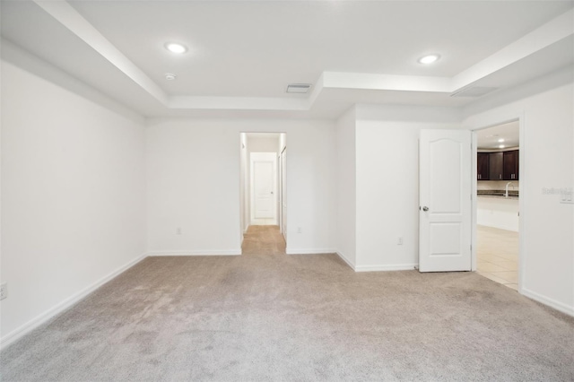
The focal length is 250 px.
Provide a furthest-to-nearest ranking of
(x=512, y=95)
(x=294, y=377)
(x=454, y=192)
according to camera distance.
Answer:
(x=454, y=192), (x=512, y=95), (x=294, y=377)

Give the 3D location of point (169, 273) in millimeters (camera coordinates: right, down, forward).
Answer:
(-1637, 1148, 3490)

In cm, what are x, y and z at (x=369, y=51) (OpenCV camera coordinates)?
(83, -142, 253)

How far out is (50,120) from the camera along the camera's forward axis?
2.38 m

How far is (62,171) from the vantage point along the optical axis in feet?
8.26

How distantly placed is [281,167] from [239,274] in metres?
3.39

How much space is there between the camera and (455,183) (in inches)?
139

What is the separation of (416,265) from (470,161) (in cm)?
168

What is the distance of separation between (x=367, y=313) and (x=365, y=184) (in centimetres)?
176

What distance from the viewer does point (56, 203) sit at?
2.45 meters

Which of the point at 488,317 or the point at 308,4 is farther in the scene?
the point at 488,317

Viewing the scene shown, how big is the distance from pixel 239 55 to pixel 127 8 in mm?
979

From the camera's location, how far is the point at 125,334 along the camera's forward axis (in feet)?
6.79

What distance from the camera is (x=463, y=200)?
11.7 feet

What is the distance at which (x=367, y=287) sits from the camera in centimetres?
302

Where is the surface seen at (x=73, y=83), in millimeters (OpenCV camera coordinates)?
(-2272, -1143, 2662)

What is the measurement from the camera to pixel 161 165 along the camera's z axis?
4.33 meters

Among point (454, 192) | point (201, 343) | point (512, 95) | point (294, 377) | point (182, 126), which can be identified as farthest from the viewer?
point (182, 126)

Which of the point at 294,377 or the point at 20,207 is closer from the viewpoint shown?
the point at 294,377

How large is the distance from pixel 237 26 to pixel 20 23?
5.00 feet

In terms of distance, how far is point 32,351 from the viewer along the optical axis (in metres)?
1.85

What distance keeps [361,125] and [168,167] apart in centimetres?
327

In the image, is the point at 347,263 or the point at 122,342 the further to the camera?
the point at 347,263
